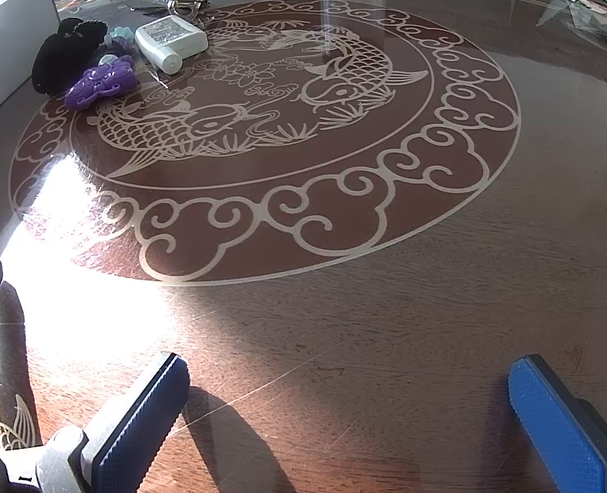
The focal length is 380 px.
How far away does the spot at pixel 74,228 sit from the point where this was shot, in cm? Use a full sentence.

The spot at pixel 74,228 has a depth from the camera of 16.4 centimeters.

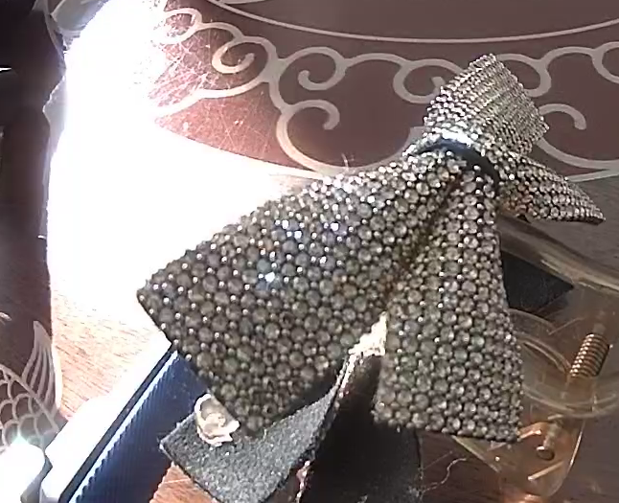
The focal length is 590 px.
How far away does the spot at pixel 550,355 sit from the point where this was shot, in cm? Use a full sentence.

The spot at pixel 550,355 has a depth from the camera of 10.9 centimeters.

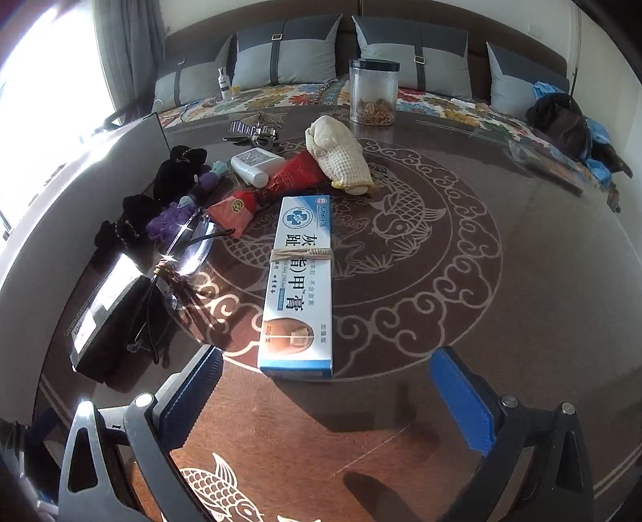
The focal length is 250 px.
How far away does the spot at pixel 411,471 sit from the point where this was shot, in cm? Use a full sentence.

The spot at pixel 411,471 has a depth from the camera of 10.1 centimeters.

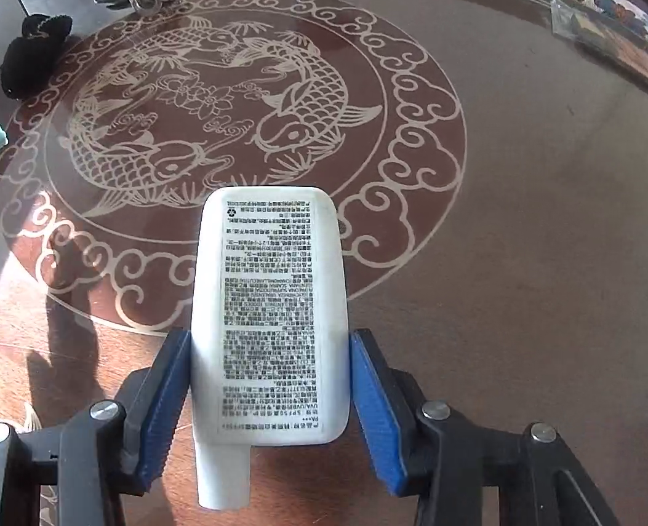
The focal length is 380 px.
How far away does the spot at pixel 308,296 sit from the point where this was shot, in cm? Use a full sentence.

The spot at pixel 308,296 has a depth from the camera of 12.3 centimeters.

